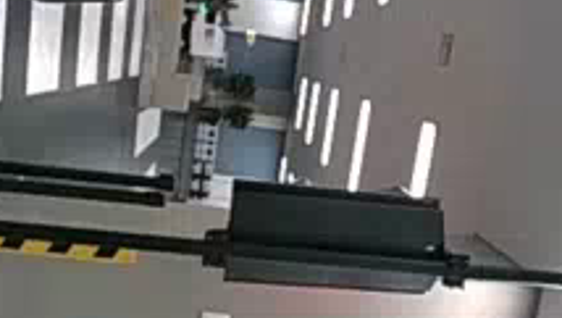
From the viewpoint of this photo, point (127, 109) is 5623 mm away.
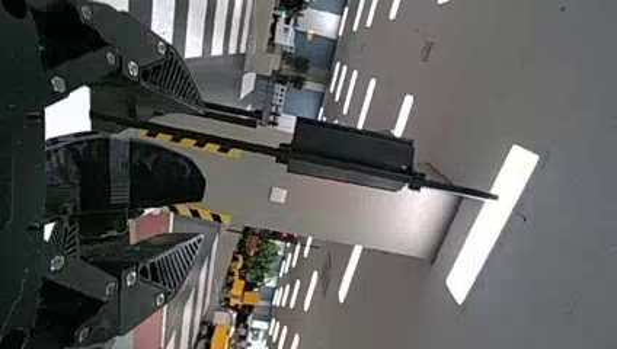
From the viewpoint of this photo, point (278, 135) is 2635 mm away.
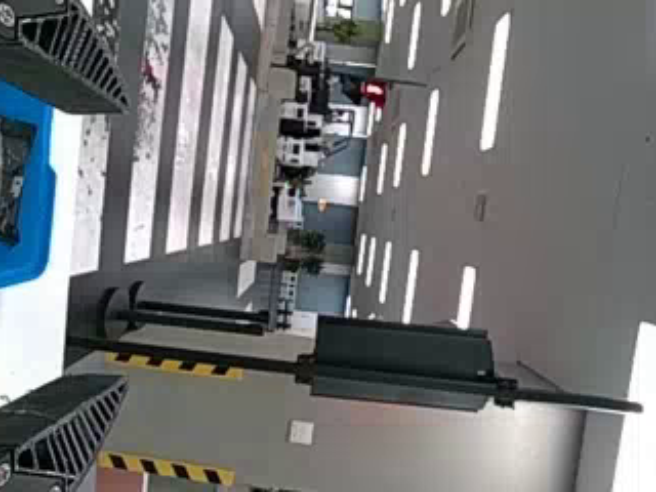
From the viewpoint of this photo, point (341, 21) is 10666 mm away.
